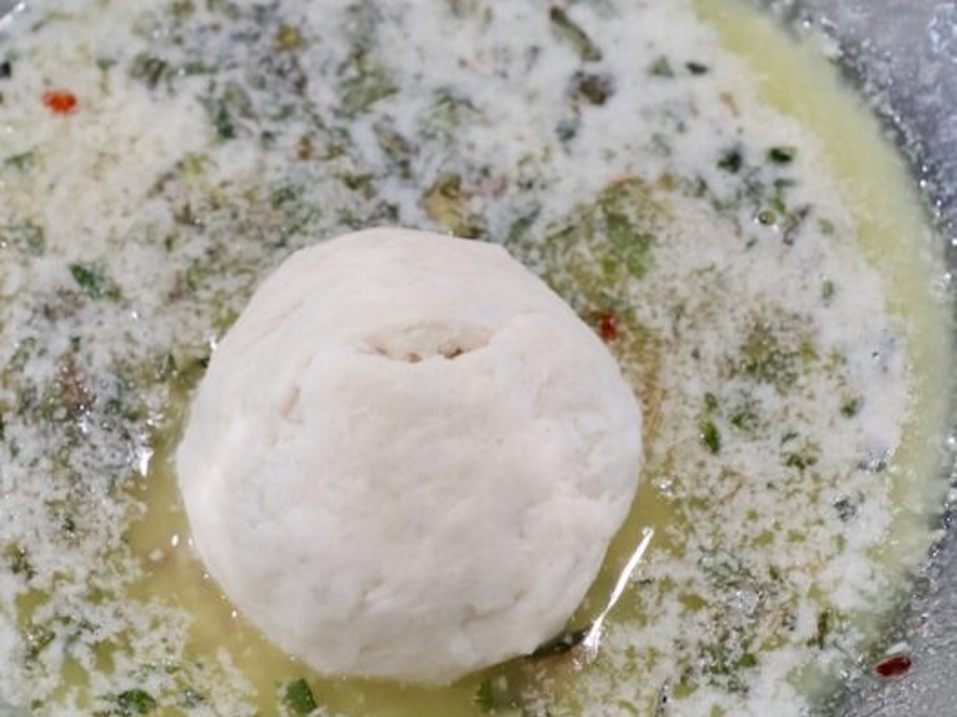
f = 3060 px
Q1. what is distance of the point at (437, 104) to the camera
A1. About 31.6 cm.

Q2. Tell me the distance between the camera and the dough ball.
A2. Around 27.1 cm.

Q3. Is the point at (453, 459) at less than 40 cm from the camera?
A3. yes

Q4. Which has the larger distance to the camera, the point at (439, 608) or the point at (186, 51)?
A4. The point at (186, 51).

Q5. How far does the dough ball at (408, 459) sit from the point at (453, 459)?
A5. I get 0.4 cm.

